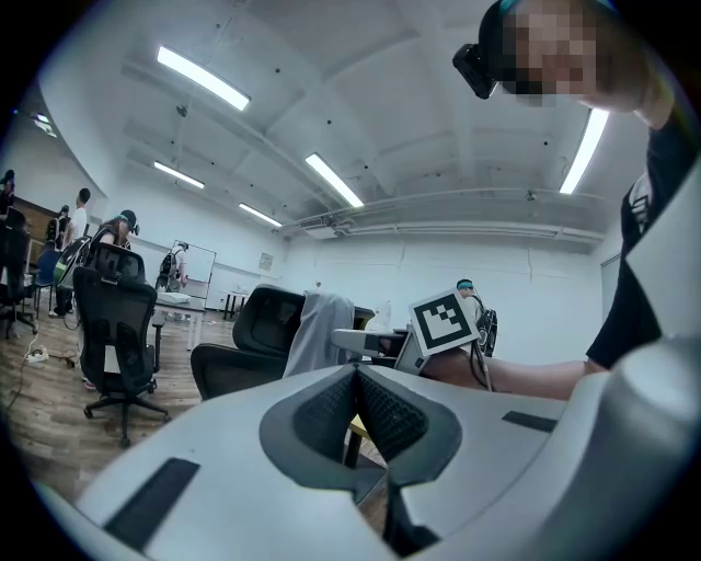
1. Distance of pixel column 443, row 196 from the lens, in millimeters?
About 2811 mm
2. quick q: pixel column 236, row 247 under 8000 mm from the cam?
Yes
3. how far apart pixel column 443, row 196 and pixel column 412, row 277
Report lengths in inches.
About 69.5 in
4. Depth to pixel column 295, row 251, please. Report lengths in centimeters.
About 563.1 cm
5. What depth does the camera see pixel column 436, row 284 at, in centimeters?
About 305.9 cm
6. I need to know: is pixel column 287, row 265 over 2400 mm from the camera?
Yes
